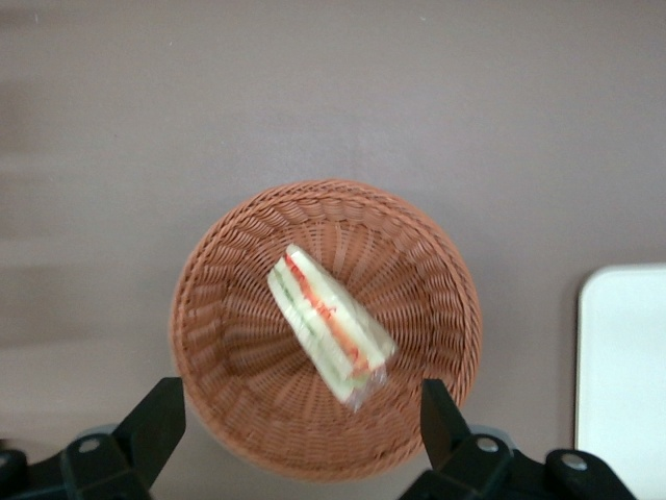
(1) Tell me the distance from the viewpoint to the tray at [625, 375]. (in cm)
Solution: 43.3 centimeters
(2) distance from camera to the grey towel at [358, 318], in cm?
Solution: not found
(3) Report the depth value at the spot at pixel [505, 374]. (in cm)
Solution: 43.6 centimeters
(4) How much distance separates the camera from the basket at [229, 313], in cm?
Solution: 42.0 centimeters
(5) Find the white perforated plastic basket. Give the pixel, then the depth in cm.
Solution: not in this picture
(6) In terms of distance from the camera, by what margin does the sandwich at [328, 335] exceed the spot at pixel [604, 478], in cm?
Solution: 23.6 centimeters
